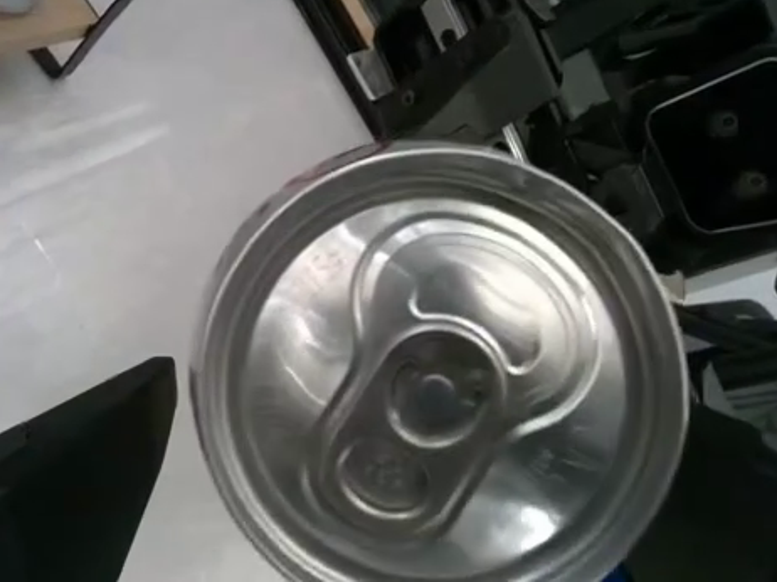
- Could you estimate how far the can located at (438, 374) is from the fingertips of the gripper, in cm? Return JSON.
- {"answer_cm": 4.5}
